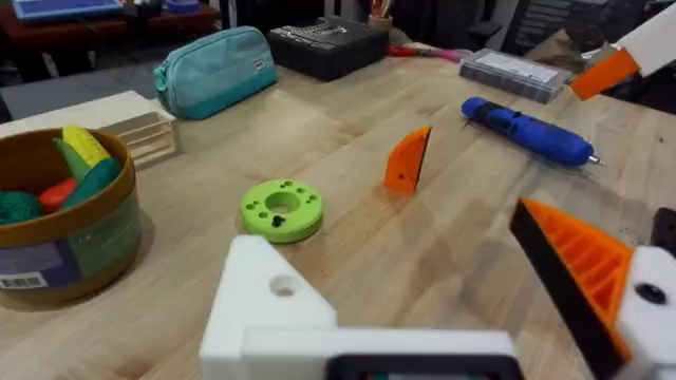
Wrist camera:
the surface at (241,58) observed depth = 64.3 centimeters
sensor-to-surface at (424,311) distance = 34.4 centimeters
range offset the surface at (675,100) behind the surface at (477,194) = 95.9 centimeters
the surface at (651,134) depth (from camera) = 66.6 centimeters
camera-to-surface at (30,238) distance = 26.5 centimeters
